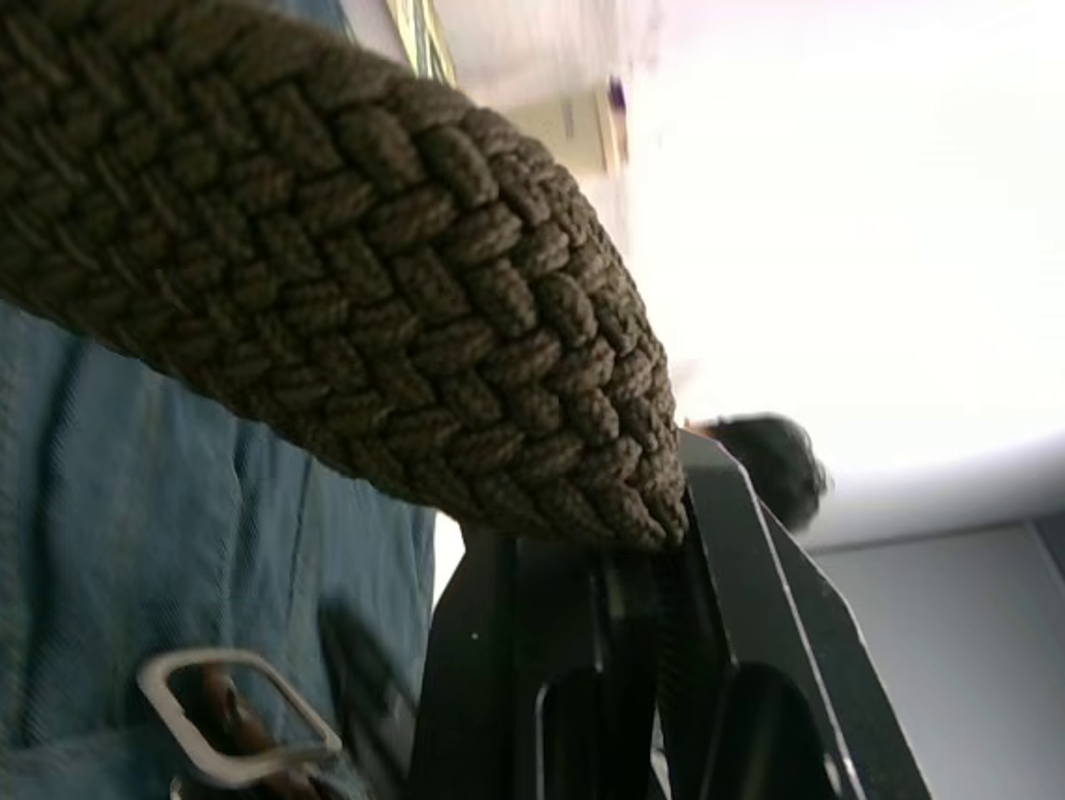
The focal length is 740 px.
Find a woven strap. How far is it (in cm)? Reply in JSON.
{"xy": [212, 187], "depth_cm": 5.8}
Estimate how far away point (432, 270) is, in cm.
6.0
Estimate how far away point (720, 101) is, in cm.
88.7
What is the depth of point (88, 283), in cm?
6.2
